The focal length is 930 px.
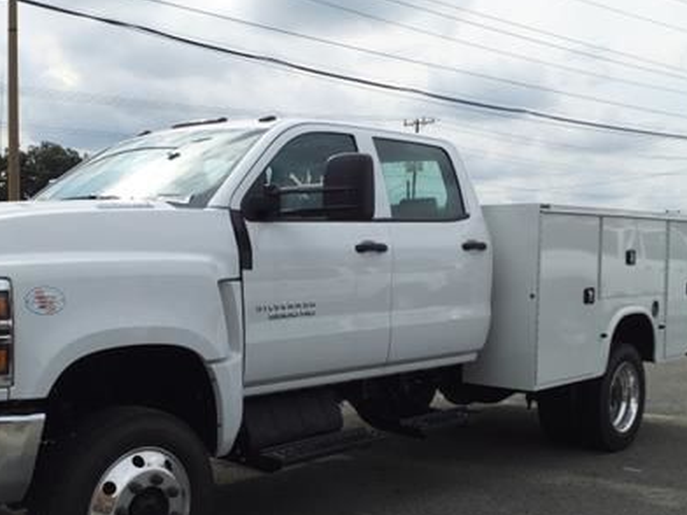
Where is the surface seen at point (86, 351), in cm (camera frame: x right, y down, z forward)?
(-102, 37, 361)

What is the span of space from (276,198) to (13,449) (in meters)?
1.73

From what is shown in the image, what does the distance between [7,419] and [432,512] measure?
2.78m

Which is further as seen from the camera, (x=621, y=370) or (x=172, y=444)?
(x=621, y=370)

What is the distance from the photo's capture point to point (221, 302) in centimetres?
419

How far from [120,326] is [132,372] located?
0.51 metres

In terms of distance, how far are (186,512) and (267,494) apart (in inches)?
71.9

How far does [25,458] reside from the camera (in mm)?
3421

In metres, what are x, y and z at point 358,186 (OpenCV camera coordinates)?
(0.06, -0.32, 4.24)

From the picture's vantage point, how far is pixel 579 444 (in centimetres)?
700

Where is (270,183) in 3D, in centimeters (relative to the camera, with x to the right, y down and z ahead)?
(-37, -37, 467)

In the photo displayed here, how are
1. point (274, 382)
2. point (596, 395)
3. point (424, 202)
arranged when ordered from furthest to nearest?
1. point (596, 395)
2. point (424, 202)
3. point (274, 382)

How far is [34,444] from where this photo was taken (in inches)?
135

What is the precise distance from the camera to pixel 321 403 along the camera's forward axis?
4963 mm

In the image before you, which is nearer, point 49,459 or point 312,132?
point 49,459

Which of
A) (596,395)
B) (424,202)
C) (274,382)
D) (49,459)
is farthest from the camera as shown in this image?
(596,395)

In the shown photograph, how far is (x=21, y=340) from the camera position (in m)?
3.39

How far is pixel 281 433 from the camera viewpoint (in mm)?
4678

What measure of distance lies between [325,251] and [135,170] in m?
1.13

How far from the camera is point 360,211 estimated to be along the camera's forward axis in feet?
14.1

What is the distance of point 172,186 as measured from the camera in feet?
15.1

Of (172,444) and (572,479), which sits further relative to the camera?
(572,479)

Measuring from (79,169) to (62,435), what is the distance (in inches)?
86.1
